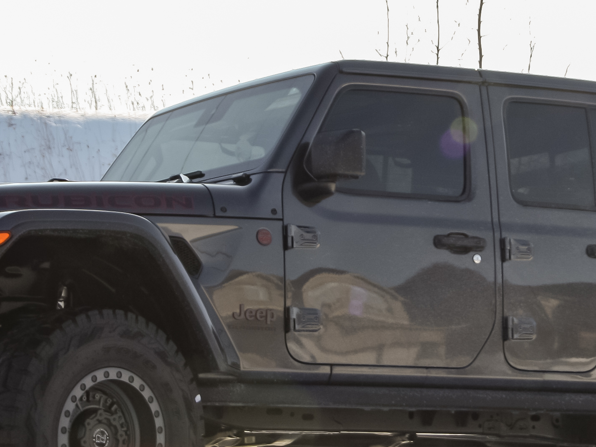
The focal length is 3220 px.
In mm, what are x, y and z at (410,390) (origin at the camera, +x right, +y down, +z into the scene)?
(441, 652, 12610)

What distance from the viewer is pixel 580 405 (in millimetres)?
13387

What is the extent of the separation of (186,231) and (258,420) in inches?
41.2

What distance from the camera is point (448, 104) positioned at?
13319mm

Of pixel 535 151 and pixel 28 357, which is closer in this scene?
pixel 28 357

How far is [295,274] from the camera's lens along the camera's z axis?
1210 centimetres

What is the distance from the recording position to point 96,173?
4860 centimetres

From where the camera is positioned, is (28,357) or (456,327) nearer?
(28,357)

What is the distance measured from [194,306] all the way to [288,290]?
674mm

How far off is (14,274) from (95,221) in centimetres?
72

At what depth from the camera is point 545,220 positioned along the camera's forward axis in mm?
13375

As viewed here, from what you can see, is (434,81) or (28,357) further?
(434,81)

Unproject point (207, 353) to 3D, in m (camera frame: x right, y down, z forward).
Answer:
(-0.33, 0.47, 11.71)

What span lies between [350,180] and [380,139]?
497 mm

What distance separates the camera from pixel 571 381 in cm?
1337

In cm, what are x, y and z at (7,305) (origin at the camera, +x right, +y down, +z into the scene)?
(-106, 30, 1182)

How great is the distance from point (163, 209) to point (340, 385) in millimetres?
1179

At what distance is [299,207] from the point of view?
12.2 m

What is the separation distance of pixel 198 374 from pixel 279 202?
0.76 metres

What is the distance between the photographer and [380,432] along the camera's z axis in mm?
12881

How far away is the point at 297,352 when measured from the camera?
1210 cm
